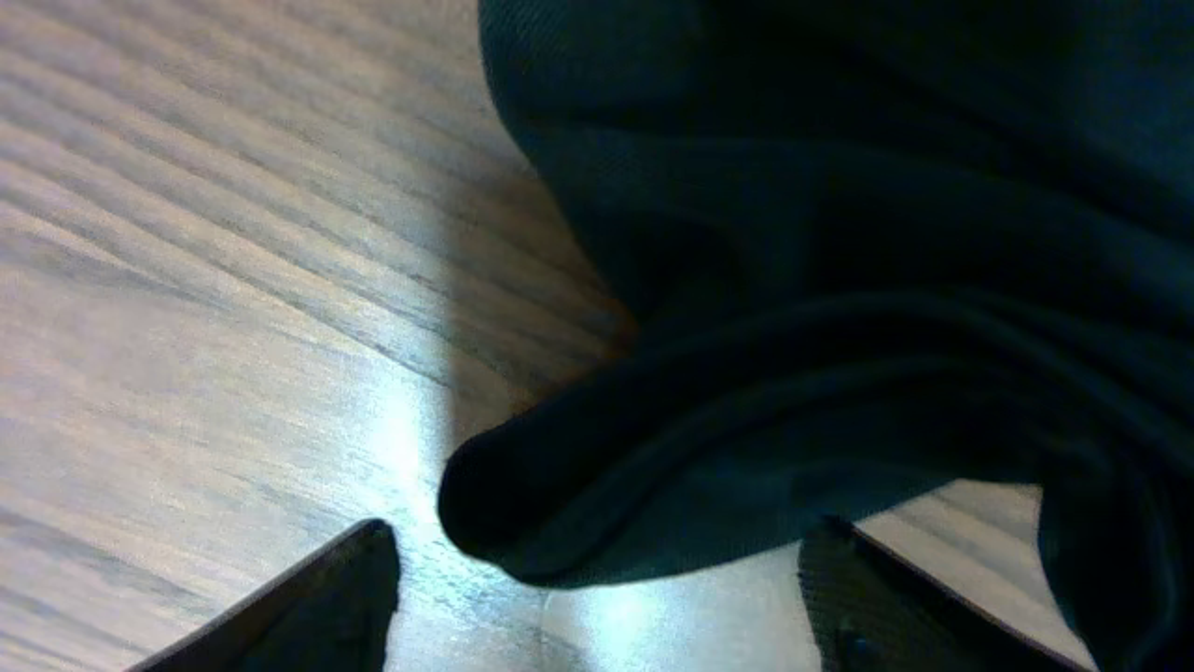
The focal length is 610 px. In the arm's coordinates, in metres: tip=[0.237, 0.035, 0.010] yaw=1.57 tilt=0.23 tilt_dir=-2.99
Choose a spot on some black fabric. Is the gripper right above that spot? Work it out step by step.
Black fabric: at (868, 180)
Spot straight below the gripper: (598, 518)
Error right in the image ≈ 0.043 m
Error up in the image ≈ 0.058 m
Image right, in the arm's axes = (cos(yaw), sin(yaw)) = (cos(1.57), sin(1.57)) = (0.001, 1.000)
Image up, in the arm's axes = (-sin(yaw), cos(yaw)) = (-1.000, 0.001)
Move = error right × image right + error up × image up = 0.043 × (0.001, 1.000) + 0.058 × (-1.000, 0.001) = (-0.058, 0.043) m
Target = tip + move = (0.237, 0.035) + (-0.058, 0.043) = (0.179, 0.078) m
Distance to move = √((-0.058)² + 0.043²) = 0.072 m
Lined up (within 0.02 m)? 0.072 ≥ 0.02, so no
